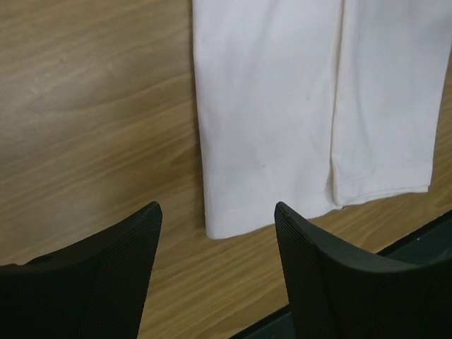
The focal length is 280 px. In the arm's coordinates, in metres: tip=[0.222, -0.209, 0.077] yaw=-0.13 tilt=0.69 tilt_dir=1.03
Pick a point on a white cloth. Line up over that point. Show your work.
White cloth: at (319, 93)
Where the gripper would land: (191, 177)
Error right in the picture ≈ 0.107 m
Error up in the picture ≈ 0.062 m
Picture right, in the arm's axes = (cos(yaw), sin(yaw)) = (cos(-0.13), sin(-0.13)) = (0.992, -0.130)
Picture up, in the arm's axes = (-sin(yaw), cos(yaw)) = (0.130, 0.992)
Move = error right × picture right + error up × picture up = 0.107 × (0.992, -0.130) + 0.062 × (0.130, 0.992) = (0.114, 0.048) m
Target = tip + move = (0.222, -0.209) + (0.114, 0.048) = (0.336, -0.161) m
Distance to move = √(0.114² + 0.048²) = 0.124 m
Lined up before moving (within 0.02 m)? 0.124 ≥ 0.02, so no
